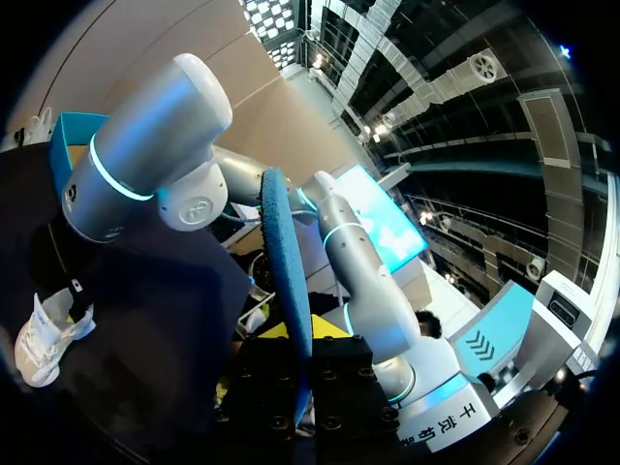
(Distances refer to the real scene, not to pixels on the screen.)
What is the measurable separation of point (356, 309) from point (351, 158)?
209.1cm

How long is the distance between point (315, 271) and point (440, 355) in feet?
6.135

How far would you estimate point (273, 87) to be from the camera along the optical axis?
203.4cm

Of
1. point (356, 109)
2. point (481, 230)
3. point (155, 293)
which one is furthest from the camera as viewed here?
point (356, 109)

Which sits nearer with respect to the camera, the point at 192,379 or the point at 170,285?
the point at 192,379

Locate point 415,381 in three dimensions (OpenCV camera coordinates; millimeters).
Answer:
(249, 335, 341)

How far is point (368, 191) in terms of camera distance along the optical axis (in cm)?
176.8

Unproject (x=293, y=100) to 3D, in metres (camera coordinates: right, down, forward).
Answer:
(-0.179, -1.637, 2.050)

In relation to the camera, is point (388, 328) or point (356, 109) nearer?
point (388, 328)

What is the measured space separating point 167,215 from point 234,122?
2.482m

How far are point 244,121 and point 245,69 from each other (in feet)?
2.290

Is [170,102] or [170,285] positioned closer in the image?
[170,102]

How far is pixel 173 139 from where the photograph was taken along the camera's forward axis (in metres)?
0.119

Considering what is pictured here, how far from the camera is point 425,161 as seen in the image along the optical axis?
4.740 metres

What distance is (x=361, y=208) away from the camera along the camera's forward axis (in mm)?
1756

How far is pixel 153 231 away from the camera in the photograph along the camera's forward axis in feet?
1.921

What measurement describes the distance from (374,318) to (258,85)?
8.994ft

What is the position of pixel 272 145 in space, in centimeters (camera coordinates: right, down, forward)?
(-40.2, -104.0, 214.5)

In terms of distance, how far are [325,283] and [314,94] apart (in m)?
6.233

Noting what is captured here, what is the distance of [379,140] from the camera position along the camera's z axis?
231.55 inches

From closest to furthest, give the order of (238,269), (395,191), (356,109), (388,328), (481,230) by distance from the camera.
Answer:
1. (388,328)
2. (238,269)
3. (481,230)
4. (356,109)
5. (395,191)

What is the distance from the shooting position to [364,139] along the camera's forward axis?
19.631 feet

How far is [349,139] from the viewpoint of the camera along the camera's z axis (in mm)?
6037
